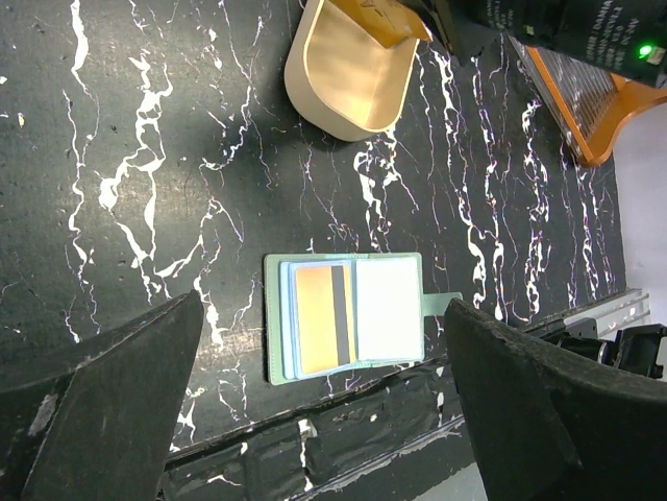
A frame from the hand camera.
What's the straight distance from the surface at [504, 138] over to the surface at [89, 49]? Use a full sentence.
The vector from the surface at [504, 138] to the surface at [89, 49] has a length of 17.8in.
How far back from the lens is the surface at [89, 49]? Use a full sentence.
The surface at [89, 49] sits 10.6in from the camera.
is the surface at [295, 139] closer than 6.4in to the camera
no
Determine whether the surface at [262, 388] is located at a distance greater than 21in from the camera.
no
Tell me how far into the scene the surface at [504, 138] sits, measured from the camera. Use a full sentence.
The estimated depth of the surface at [504, 138] from the camera is 20.0in.
The surface at [536, 419] is how far from the surface at [171, 176]? Use a full sentence.
The estimated distance from the surface at [536, 419] to the surface at [171, 176] is 10.9in.
depth of the surface at [464, 138]
Use a full sentence.
The depth at the surface at [464, 138] is 18.4in.
